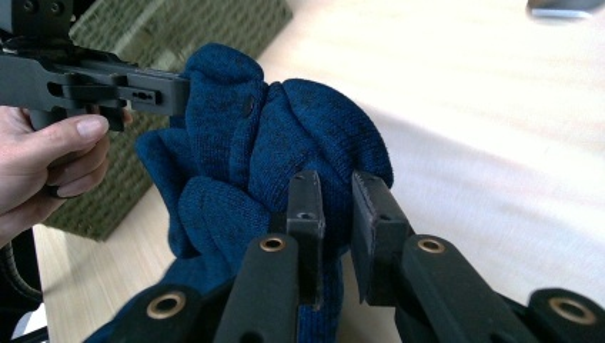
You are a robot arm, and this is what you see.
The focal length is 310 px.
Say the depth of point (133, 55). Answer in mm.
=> Somewhere near 316 mm.
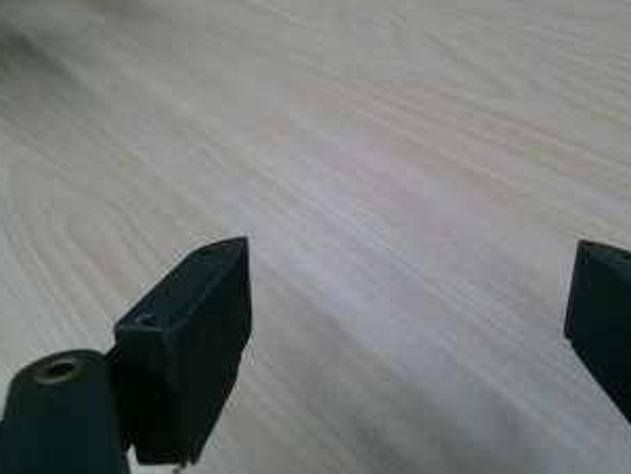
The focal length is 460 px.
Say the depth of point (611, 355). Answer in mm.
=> Somewhere near 75 mm.
